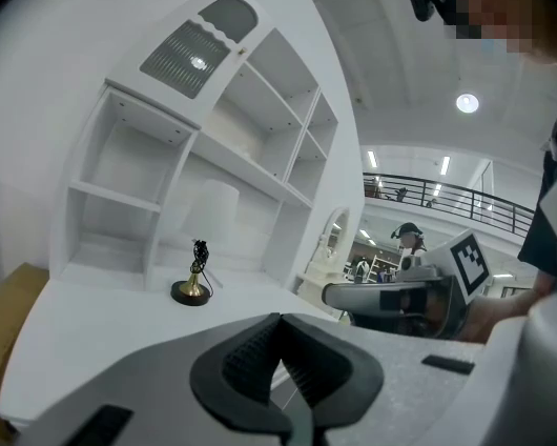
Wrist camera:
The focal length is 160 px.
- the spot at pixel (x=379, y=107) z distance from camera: 3527 millimeters.
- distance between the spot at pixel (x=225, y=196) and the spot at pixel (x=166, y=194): 167 millimeters.
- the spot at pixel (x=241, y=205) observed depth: 861 millimeters.
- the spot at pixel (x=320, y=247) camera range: 1597 millimeters.
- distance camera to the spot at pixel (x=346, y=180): 1792 millimeters.
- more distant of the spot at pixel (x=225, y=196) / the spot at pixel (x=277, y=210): The spot at pixel (x=277, y=210).
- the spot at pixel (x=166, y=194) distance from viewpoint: 391 millimeters.
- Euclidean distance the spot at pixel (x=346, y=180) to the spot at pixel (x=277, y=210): 1163 millimeters.
